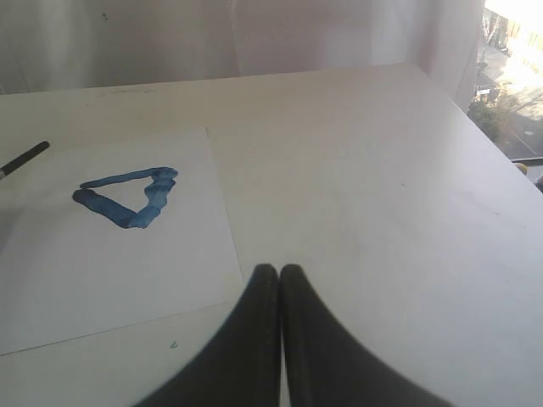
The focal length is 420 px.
gripper pushed 30 cm where it points... still short of the paper at (80, 275)? Answer yes or no.

No.

How much do the fingers need to go left or right to get in line with the paper at (80, 275) (cm)?

15.9 cm left.

